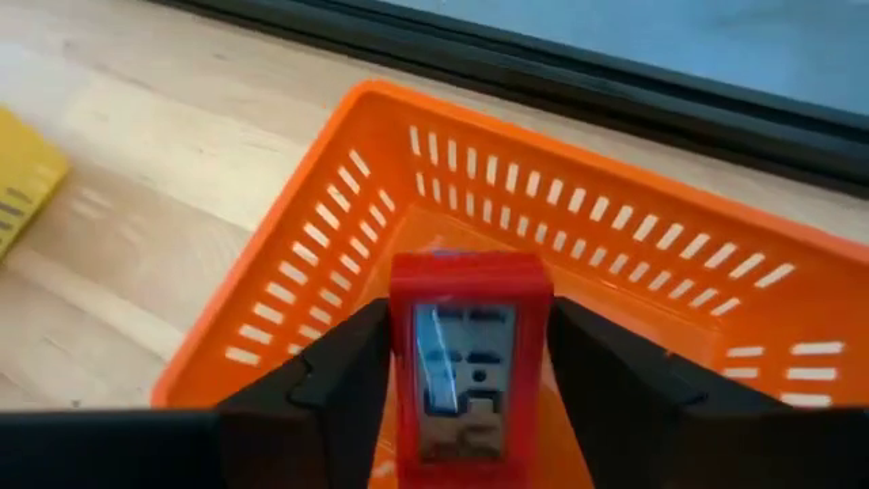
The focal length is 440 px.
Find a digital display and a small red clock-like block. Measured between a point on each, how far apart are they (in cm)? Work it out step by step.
Digital display: pixel (463, 333), depth: about 9.2 cm
Small red clock-like block: pixel (469, 298), depth: about 9.0 cm
Gap across the image: about 0.8 cm
Depth gap = 9.2 - 9.0 = 0.2 cm
Distance = sqrt(gap across the image^2 + depth gap^2) = sqrt(0.8^2 + 0.2^2) = 0.8 cm
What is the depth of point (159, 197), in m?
0.200
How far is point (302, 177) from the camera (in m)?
0.128
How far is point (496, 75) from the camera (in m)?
0.193
